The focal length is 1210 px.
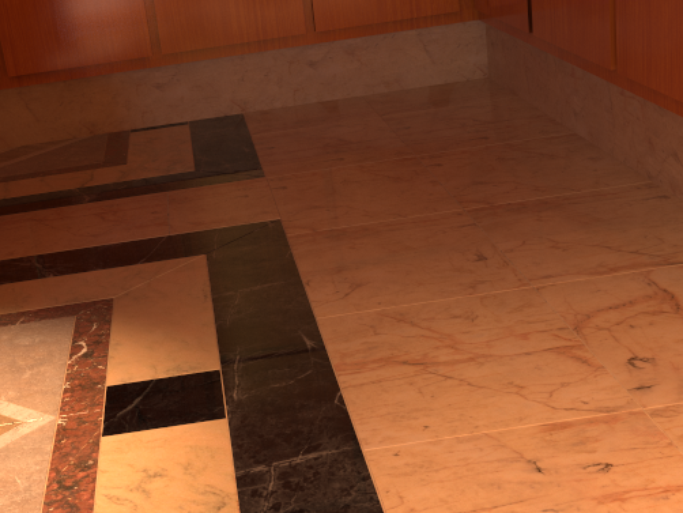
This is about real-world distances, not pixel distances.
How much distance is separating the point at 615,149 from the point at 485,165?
1.28ft

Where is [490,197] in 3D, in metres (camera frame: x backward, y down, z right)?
(-3.49, -0.17, 0.42)

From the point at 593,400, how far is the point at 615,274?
654mm

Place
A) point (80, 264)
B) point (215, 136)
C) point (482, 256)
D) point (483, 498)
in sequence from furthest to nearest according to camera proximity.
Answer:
point (215, 136)
point (80, 264)
point (482, 256)
point (483, 498)

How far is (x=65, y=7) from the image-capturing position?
15.6ft

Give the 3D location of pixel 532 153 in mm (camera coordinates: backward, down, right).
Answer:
(-3902, -326, 600)

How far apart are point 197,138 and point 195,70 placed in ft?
1.34

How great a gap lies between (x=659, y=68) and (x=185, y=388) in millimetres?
1533

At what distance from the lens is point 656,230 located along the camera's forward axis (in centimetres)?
307

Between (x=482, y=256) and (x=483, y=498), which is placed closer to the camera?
(x=483, y=498)

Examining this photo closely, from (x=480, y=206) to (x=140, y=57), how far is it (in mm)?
1995

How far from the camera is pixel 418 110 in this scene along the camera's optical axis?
468cm

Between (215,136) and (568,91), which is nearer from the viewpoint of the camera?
(568,91)

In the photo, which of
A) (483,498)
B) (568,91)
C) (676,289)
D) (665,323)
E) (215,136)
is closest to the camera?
(483,498)

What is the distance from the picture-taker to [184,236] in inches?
136

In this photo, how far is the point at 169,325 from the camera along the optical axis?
110 inches

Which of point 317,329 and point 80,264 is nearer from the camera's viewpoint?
point 317,329

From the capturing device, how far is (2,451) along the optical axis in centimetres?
226

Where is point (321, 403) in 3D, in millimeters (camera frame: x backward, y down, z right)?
(-2322, 283, -39)

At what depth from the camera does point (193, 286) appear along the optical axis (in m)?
3.04

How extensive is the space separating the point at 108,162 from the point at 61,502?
8.40 ft

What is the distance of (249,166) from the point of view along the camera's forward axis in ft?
13.6

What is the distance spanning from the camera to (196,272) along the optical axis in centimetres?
314
